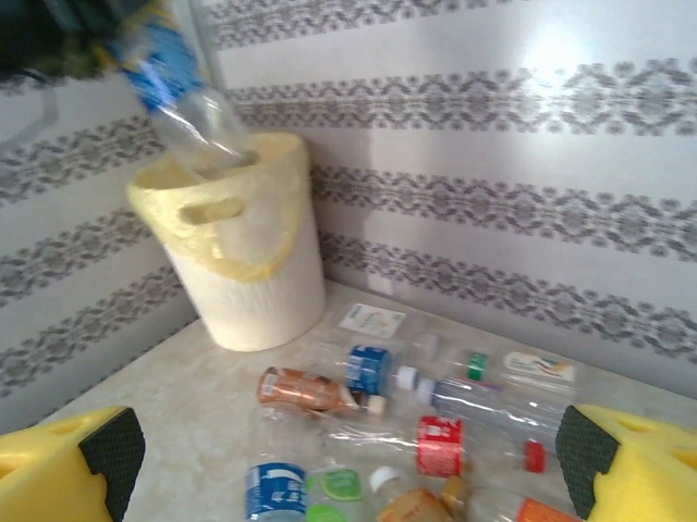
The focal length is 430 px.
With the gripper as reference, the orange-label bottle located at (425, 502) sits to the right.
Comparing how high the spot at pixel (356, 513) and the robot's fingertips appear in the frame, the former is lower.
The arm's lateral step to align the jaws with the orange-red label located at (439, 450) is 9.4 cm to the right.
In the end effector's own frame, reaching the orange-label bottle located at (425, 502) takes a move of 7.0 cm to the right, 29.2 cm down and 18.6 cm forward.
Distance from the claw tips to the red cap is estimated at 41.4 cm.
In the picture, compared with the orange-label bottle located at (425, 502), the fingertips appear higher.
